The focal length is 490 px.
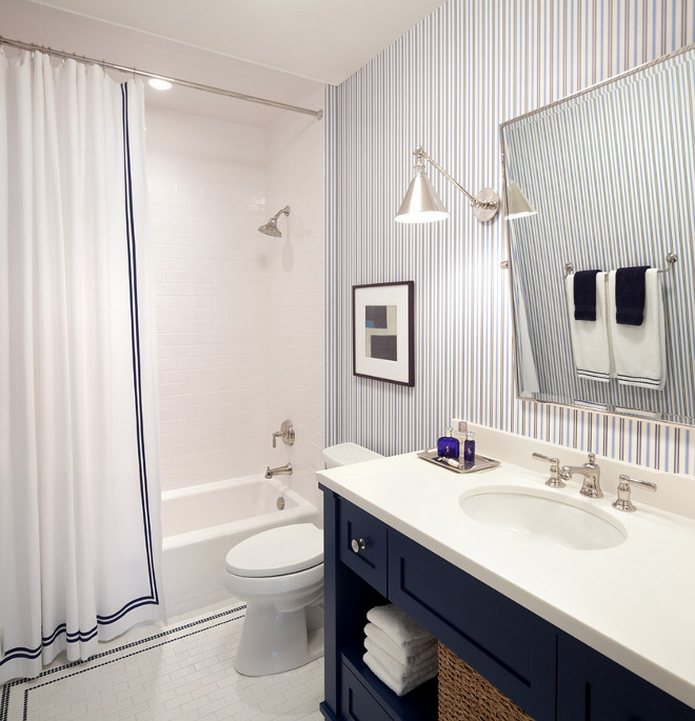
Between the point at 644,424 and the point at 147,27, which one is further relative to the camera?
the point at 147,27

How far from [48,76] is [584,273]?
1.99m

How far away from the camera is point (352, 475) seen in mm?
1474

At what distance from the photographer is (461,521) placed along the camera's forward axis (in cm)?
114

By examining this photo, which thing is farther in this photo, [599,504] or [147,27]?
[147,27]

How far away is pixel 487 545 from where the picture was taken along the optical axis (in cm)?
102

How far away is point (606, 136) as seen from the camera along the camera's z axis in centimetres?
123

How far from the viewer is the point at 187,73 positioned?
238 centimetres

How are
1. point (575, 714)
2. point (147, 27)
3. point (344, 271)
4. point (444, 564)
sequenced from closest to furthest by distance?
1. point (575, 714)
2. point (444, 564)
3. point (147, 27)
4. point (344, 271)

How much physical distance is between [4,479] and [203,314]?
145 centimetres

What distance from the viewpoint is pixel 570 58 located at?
1.32 metres

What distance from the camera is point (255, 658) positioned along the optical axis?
1900 millimetres

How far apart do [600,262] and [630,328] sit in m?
0.19

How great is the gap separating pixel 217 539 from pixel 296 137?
215 cm

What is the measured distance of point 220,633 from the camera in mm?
2152

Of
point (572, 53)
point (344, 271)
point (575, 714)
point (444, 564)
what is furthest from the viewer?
point (344, 271)

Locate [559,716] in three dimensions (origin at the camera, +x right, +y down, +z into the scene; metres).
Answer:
(0.36, 0.60, 0.83)

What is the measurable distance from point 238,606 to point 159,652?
421mm

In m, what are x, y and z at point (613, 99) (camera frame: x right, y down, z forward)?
(0.65, -0.64, 1.21)

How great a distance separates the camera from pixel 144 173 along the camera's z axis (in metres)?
2.04

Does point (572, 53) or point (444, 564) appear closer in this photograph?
point (444, 564)

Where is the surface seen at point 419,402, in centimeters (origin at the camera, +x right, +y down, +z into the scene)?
(28, 16, 191)

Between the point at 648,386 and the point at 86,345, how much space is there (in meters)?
1.93
